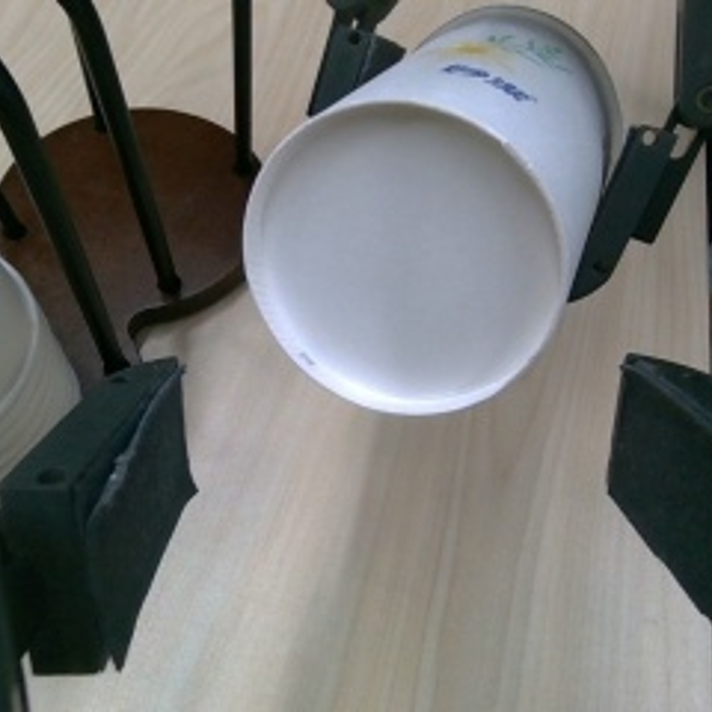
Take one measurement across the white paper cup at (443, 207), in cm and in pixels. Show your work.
True span ≈ 4.7 cm
Endpoints: (362, 91), (541, 346)
Apparent span = √((541 − 362)² + (346 − 91)²) = 312 px
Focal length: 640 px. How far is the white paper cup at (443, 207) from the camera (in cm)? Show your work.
Distance = focal length × true span ÷ apparent span = 640 × 4.7 ÷ 312 = 9.6 cm
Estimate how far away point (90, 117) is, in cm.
27.3
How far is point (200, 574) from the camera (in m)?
0.19
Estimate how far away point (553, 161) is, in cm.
9.7
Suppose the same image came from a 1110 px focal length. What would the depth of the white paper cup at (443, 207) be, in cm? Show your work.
Distance = focal length × true span ÷ apparent span = 1110 × 4.7 ÷ 312 = 16.7 cm
